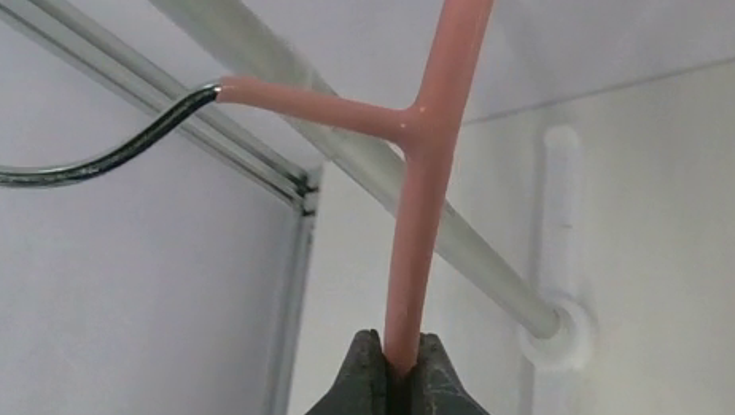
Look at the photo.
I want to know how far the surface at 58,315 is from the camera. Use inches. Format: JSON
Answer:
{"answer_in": 22.2}
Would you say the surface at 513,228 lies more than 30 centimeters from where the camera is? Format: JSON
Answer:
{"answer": true}
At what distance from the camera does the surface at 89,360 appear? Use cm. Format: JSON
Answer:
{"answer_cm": 58.0}
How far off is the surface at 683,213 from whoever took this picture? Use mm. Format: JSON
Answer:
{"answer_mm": 517}
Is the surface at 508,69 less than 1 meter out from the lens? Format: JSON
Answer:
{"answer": true}
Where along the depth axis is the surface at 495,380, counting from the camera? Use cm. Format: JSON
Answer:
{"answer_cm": 55.0}
